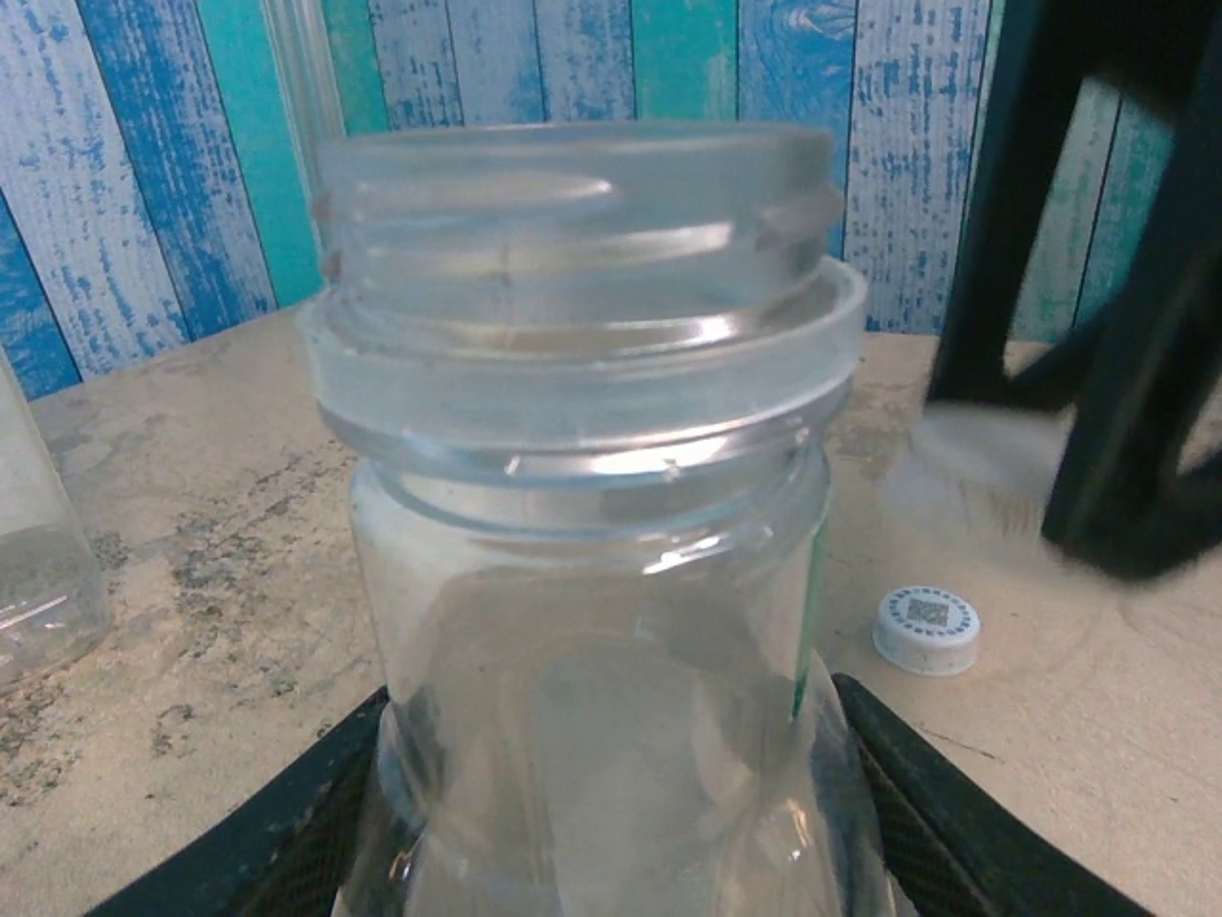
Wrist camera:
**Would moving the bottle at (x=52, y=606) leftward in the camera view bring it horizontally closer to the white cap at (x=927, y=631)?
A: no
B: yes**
A

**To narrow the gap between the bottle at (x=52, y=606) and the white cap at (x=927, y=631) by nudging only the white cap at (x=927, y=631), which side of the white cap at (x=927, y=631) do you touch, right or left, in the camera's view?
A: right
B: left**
A

